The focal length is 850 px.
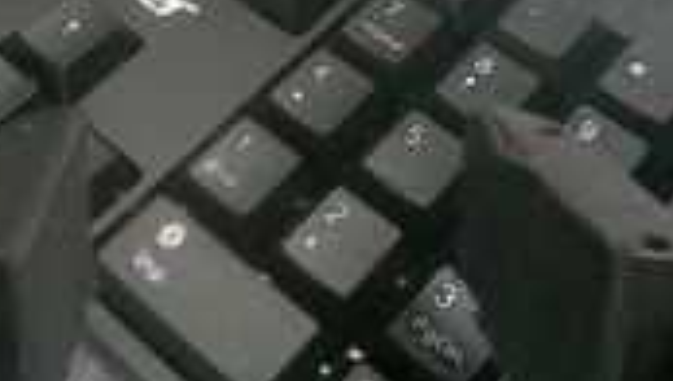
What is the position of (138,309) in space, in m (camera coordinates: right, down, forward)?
(-0.028, 0.017, 0.118)

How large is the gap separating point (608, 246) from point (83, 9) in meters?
0.104

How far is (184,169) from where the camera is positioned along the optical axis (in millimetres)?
133

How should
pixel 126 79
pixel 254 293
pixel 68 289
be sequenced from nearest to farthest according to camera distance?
pixel 68 289 < pixel 254 293 < pixel 126 79

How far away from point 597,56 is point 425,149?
39 mm

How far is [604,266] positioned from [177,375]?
2.54 inches

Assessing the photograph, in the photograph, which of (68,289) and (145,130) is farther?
(145,130)

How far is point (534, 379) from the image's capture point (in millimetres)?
86

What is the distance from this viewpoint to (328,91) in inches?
5.44

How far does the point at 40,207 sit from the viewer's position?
2.92 inches

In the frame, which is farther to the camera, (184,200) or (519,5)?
(519,5)

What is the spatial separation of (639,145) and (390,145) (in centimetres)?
3.8

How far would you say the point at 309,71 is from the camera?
140 millimetres

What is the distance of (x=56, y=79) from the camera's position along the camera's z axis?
136 millimetres

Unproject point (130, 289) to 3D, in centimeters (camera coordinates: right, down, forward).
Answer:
(-2.9, 1.4, 11.8)

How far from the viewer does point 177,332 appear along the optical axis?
0.380 feet

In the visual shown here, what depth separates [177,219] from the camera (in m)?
0.124

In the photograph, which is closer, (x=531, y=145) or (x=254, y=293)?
(x=531, y=145)

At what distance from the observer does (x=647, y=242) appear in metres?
0.074

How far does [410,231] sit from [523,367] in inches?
1.71

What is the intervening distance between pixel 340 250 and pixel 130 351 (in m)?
0.033

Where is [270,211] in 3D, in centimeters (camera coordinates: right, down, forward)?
(-1.0, 0.3, 12.8)

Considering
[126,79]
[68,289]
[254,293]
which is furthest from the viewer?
[126,79]
